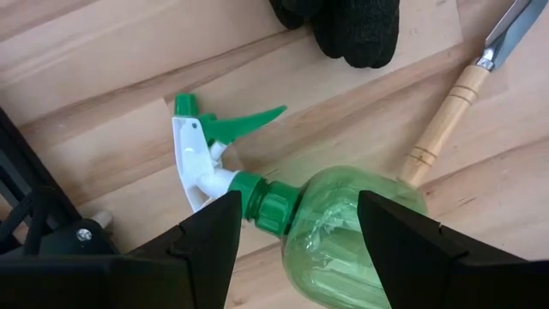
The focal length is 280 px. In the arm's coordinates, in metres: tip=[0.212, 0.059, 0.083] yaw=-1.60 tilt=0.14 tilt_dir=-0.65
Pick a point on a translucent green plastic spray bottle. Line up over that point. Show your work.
Translucent green plastic spray bottle: pixel (305, 214)
Spot straight below the gripper: (279, 151)
Offset right in the image ≈ 0.010 m
Offset up in the image ≈ -0.024 m
Image right, in the arm's axes = (cos(yaw), sin(yaw)) = (cos(-1.60), sin(-1.60)) = (-0.029, -1.000)
Image up, in the arm's axes = (-sin(yaw), cos(yaw)) = (1.000, -0.029)
Move = offset right · image right + offset up · image up = 0.010 · (-0.029, -1.000) + (-0.024) · (1.000, -0.029) = (-0.024, -0.009) m
Goal = tip + move = (0.212, 0.059) + (-0.024, -0.009) = (0.188, 0.050) m
Distance to move = √((-0.024)² + (-0.009)²) = 0.026 m
Lined up already (within 0.02 m)? 0.026 ≥ 0.02, so no
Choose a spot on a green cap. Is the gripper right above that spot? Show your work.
Green cap: pixel (269, 198)
Spot straight below the gripper: (279, 151)
Offset right in the image ≈ -0.010 m
Offset up in the image ≈ -0.022 m
Image right, in the arm's axes = (cos(yaw), sin(yaw)) = (cos(-1.60), sin(-1.60)) = (-0.029, -1.000)
Image up, in the arm's axes = (-sin(yaw), cos(yaw)) = (1.000, -0.029)
Move = offset right · image right + offset up · image up = -0.010 · (-0.029, -1.000) + (-0.022) · (1.000, -0.029) = (-0.022, 0.011) m
Goal = tip + move = (0.212, 0.059) + (-0.022, 0.011) = (0.190, 0.070) m
Distance to move = √((-0.022)² + 0.011²) = 0.025 m
Lined up (within 0.02 m)? 0.025 ≥ 0.02, so no
